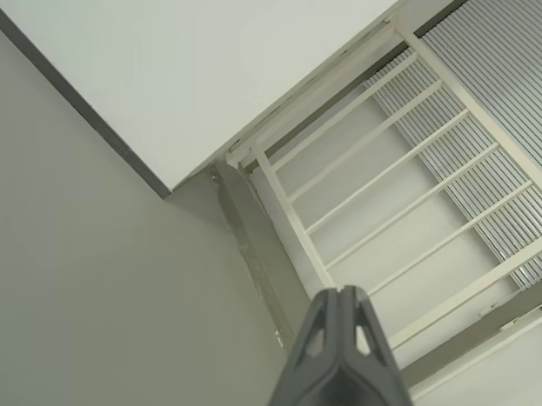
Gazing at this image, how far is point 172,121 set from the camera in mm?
1152

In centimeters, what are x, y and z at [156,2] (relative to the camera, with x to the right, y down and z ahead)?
(-26.3, -46.8, 107.4)

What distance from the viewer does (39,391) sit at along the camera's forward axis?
70.0 cm

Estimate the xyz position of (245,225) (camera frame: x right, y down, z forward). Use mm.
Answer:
(-82, 80, 1462)

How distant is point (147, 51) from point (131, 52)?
0.04 metres

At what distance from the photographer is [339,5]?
102.0cm

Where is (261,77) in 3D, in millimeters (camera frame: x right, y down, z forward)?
(-21, -307, 1091)

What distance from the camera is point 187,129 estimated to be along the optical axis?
3.781 ft

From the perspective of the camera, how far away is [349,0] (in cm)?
101.3

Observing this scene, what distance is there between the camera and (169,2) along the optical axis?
1.07 metres

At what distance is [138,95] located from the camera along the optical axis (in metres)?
1.15

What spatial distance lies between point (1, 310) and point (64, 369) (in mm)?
135

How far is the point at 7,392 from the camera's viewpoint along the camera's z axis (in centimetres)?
66.4

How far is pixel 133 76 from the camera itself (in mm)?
1136

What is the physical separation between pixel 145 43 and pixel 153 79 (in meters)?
0.08

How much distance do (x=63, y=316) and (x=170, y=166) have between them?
489 millimetres
